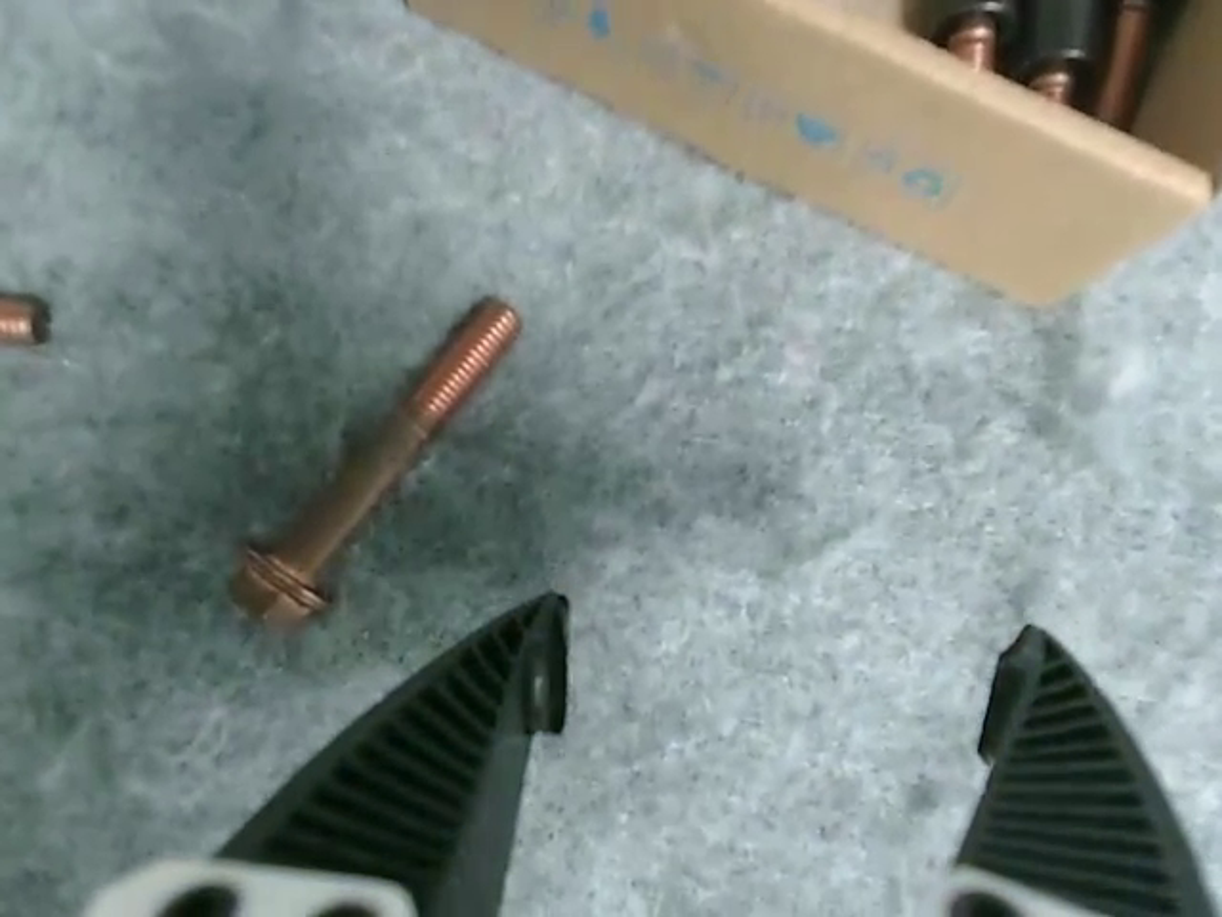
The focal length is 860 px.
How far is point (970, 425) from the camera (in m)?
0.177
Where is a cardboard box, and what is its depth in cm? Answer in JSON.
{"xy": [812, 96], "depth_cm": 15.2}
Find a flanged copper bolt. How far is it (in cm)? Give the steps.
Pixel: (277, 583)
Edge pixels: (252, 614), (521, 326)
Span in pixels = sqrt((521 - 252)^2 + (614 - 326)^2) = 394 px
Real span ≈ 7.3 cm
Depth = focal length * real span / span in pixels = 860 * 7.3 / 394 = 15.9 cm
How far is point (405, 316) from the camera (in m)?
0.174
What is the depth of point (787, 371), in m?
0.176
